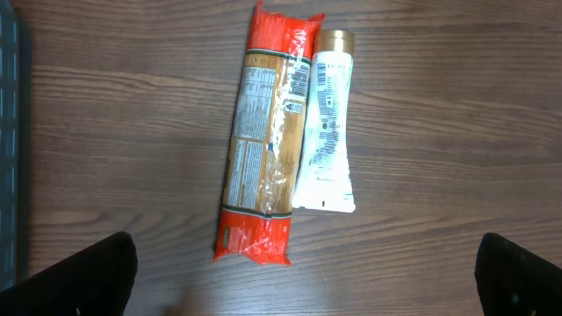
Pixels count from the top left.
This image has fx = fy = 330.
From the tips of the fingers, how far forward along the approach axis is the packet near [265, 146] in cm?
24.8

Does the packet near [265, 146] appear on the left or right relative to the tool tip?
left

